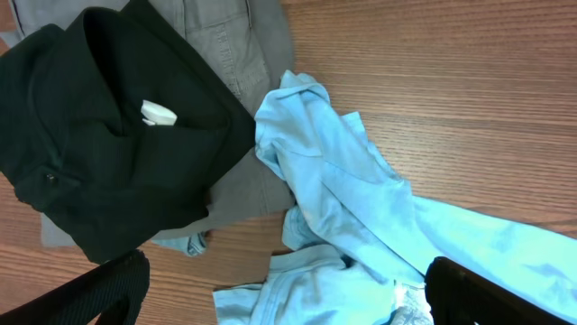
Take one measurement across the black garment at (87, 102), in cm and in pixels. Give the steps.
Real span: about 20.2 cm
Opposite edges: (29, 35), (191, 221)
Span in the image = sqrt((191 - 29)^2 + (221 - 35)^2) = 247 px
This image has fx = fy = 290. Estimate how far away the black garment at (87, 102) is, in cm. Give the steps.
Depth = focal length * real span / span in the image = 290 * 20.2 / 247 = 23.7 cm
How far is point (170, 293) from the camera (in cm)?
35.4
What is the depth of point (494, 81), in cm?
31.4
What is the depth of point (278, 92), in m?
0.255
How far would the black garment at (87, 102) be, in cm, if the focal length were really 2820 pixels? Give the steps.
Depth = focal length * real span / span in the image = 2820 * 20.2 / 247 = 230.6 cm
